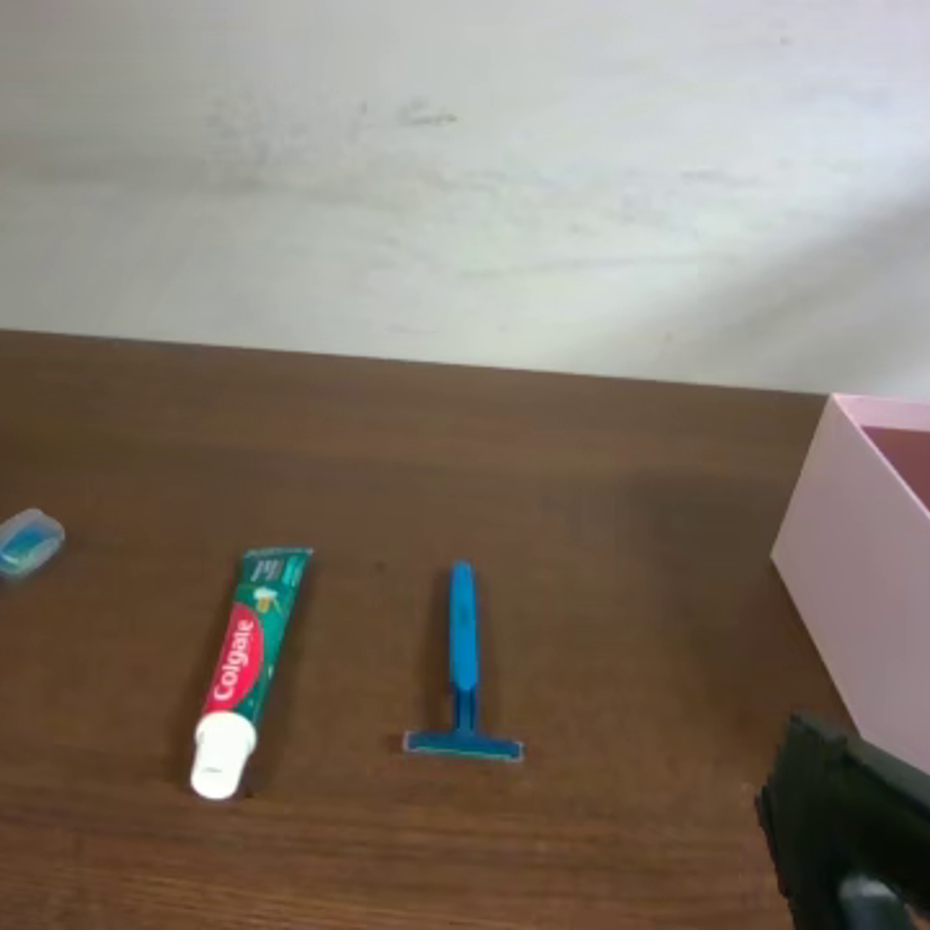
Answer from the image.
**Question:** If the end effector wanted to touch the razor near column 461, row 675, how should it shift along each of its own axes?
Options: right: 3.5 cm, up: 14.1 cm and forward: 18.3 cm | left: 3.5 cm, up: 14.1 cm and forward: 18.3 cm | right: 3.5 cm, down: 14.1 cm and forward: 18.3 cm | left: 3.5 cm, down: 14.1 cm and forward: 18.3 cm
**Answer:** right: 3.5 cm, down: 14.1 cm and forward: 18.3 cm

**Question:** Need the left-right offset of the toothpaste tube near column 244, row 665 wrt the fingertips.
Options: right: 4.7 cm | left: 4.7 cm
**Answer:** left: 4.7 cm

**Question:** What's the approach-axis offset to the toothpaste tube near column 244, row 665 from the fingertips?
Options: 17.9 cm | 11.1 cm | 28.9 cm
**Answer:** 17.9 cm

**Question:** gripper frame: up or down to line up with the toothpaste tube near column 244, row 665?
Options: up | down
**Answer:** down

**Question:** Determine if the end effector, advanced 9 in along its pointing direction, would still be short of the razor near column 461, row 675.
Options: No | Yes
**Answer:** No

